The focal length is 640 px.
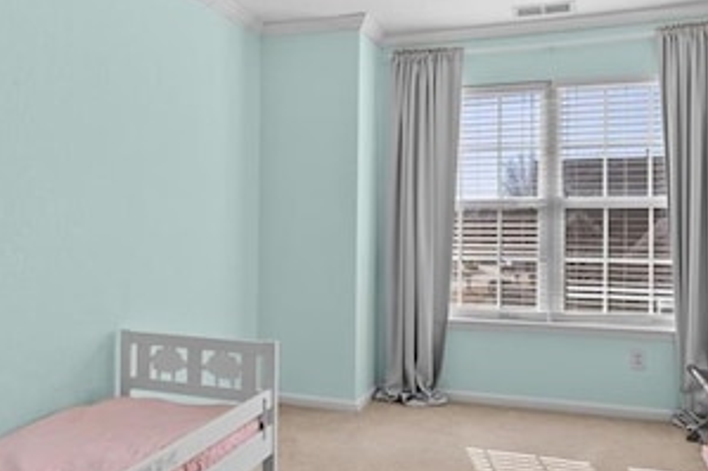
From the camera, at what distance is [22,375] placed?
249 centimetres

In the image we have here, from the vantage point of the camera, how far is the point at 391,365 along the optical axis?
440 centimetres

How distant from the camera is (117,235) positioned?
3002mm

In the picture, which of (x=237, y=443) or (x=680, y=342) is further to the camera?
(x=680, y=342)

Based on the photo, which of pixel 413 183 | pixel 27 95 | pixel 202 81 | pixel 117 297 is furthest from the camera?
pixel 413 183

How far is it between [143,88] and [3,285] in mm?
1213

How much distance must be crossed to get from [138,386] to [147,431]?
0.64 metres

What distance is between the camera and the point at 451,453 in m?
3.40

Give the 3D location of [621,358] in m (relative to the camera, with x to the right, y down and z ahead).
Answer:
(1.68, 0.77, 4.04)

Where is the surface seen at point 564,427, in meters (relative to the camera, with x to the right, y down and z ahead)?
(1.26, 1.15, 3.85)

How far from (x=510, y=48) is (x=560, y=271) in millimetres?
1526

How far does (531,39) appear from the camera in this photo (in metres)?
4.20

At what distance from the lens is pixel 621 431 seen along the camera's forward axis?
3.76m

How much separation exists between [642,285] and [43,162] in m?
3.49

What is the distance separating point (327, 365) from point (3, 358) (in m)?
2.17

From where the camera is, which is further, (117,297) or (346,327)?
(346,327)

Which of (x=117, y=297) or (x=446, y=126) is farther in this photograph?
(x=446, y=126)

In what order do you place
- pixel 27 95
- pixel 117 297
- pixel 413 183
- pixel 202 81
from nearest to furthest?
pixel 27 95, pixel 117 297, pixel 202 81, pixel 413 183

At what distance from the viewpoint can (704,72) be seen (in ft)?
12.5

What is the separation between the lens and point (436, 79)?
4.34 m

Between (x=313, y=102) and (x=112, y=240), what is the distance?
5.82 ft

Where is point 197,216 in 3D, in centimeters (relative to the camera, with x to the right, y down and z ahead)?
(-89, -11, 365)

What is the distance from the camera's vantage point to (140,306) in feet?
10.4
